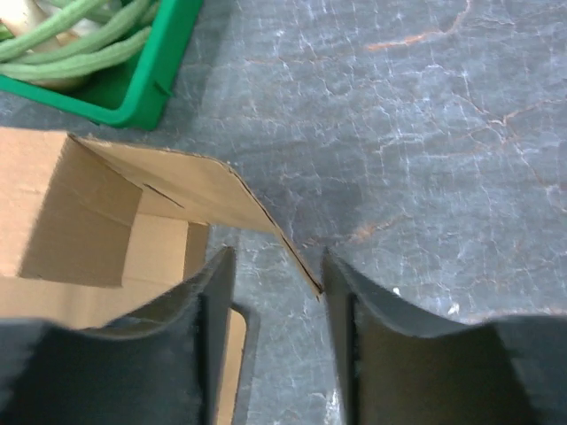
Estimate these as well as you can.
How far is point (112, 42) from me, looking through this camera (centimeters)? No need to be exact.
27
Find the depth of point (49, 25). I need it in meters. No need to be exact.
0.25
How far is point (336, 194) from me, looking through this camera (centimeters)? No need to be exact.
30
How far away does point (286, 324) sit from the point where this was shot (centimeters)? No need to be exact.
30
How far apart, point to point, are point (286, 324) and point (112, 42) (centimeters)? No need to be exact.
27
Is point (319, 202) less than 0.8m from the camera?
yes
